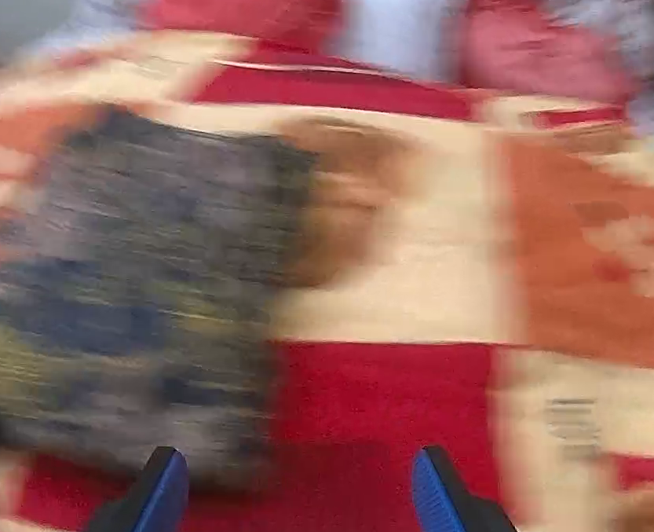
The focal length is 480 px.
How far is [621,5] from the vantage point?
87.2cm

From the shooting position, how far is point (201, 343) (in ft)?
0.841

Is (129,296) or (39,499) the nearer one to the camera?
(39,499)

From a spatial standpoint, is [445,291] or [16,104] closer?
[445,291]

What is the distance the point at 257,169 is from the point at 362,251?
100 millimetres

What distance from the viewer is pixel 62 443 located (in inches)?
8.06

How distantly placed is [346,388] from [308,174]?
178mm

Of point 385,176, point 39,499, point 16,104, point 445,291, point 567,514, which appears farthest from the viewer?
point 16,104

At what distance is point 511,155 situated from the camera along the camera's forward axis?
1.434 ft

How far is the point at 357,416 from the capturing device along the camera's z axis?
264mm

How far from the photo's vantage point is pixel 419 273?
34.0cm

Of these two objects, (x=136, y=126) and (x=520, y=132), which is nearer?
(x=136, y=126)

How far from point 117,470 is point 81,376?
0.060 m

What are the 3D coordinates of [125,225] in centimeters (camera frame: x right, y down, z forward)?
(-14.8, -3.3, 33.6)

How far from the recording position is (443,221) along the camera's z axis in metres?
0.367

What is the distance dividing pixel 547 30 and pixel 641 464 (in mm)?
880

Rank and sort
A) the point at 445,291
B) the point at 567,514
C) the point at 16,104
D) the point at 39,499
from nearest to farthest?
the point at 39,499 → the point at 567,514 → the point at 445,291 → the point at 16,104

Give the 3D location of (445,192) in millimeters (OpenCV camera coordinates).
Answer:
(96, -61, 382)

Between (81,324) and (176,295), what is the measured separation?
6.2 cm

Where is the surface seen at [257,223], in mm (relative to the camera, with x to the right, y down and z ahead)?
(-47, -29, 329)

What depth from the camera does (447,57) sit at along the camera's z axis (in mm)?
873

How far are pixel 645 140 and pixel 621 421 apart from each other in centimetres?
42.6

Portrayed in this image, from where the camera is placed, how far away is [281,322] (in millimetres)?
305
